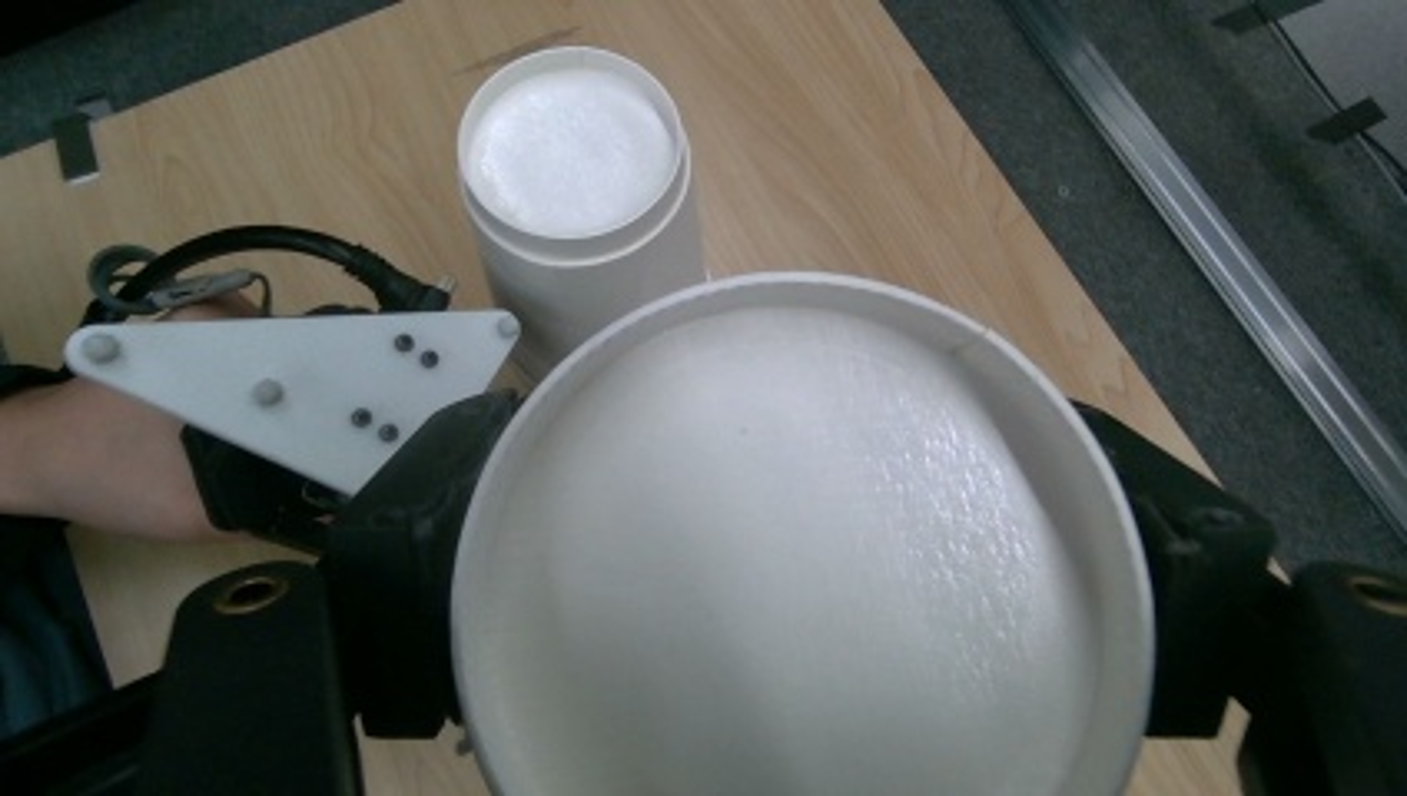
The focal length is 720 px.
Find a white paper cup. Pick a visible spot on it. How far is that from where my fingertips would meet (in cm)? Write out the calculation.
Where the fingertips would meet: pixel (759, 439), depth ≈ 11.2 cm
White paper cup: pixel (572, 140), depth ≈ 19.3 cm
Ahead = object depth − fingertip depth = 19.3 − 11.2 = 8.1 cm
Right of the fingertips ≈ -4.3 cm
Down from the fingertips ≈ -7.5 cm
Distance = √(ahead² + right² + down²) = √(8.1² + (-4.3)² + (-7.5)²) = 11.8 cm
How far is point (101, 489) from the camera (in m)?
0.23
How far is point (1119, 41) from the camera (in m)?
1.28
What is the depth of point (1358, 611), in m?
0.06
